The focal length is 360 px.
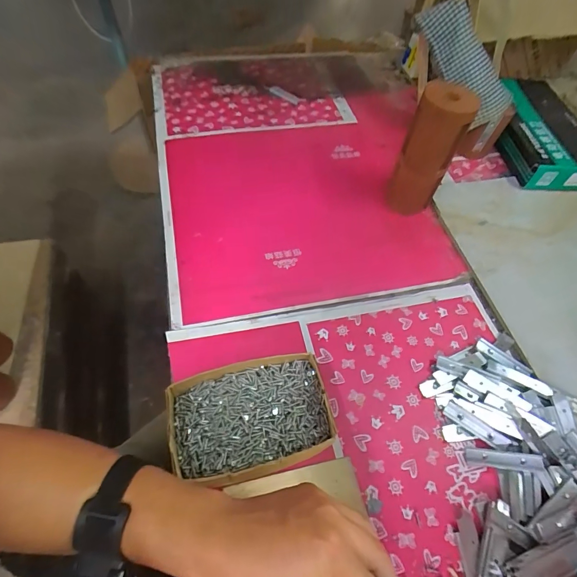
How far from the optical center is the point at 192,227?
58.9cm

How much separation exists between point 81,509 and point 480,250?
611mm

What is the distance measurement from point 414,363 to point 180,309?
0.333m

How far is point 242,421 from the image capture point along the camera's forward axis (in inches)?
15.50

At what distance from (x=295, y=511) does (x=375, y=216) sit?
1.601 ft

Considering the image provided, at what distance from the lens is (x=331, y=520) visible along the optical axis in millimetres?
255

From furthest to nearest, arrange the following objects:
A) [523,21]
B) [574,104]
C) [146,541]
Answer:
1. [574,104]
2. [523,21]
3. [146,541]

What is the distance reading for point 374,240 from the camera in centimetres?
60.4

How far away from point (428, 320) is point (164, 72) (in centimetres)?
79.0

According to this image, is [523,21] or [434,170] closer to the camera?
[434,170]

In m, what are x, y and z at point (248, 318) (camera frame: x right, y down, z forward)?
(-0.057, 0.042, 0.501)

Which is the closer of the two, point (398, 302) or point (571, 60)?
point (398, 302)

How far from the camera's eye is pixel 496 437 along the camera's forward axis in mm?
423

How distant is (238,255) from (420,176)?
313mm

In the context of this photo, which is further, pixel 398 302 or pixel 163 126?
pixel 163 126

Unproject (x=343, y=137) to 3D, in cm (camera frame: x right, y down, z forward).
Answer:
(11.1, -30.6, 72.1)

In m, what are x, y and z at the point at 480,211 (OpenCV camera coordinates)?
(0.336, -0.135, 0.623)

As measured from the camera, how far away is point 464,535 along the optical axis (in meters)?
0.373

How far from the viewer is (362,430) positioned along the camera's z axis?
43.4 centimetres

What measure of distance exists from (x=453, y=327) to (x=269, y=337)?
26.6 centimetres

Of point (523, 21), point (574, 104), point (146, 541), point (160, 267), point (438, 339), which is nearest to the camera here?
point (146, 541)

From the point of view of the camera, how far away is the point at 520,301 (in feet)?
1.777

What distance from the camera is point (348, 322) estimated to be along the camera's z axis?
0.510m
